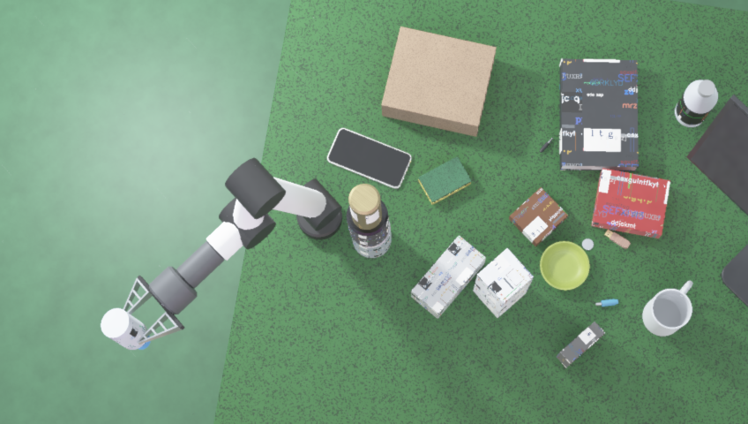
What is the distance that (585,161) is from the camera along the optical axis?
8.940 feet

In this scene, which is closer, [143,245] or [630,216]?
[630,216]

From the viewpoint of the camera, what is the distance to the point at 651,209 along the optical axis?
8.857 feet

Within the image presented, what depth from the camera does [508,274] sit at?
252.8 cm

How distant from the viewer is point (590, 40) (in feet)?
9.226

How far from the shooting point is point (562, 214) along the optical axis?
8.891 feet

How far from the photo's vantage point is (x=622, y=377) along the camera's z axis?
2.670m

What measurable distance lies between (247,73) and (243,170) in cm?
126.5

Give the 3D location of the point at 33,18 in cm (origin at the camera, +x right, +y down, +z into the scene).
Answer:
(-82.9, -47.2, 349.1)

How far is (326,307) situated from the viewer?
2.713 metres

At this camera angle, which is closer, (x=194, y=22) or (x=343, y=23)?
(x=343, y=23)

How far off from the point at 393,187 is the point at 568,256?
0.358 meters

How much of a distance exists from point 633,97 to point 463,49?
1.116 feet

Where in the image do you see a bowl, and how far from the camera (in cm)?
[564, 265], 271.4 cm

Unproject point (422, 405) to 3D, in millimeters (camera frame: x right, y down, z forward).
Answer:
(90, 361, 2669)

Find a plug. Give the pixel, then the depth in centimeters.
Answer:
(617,239), 271.6 centimeters

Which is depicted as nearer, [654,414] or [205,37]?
[654,414]

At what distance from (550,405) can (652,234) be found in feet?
1.231

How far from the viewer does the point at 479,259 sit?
2.655 m
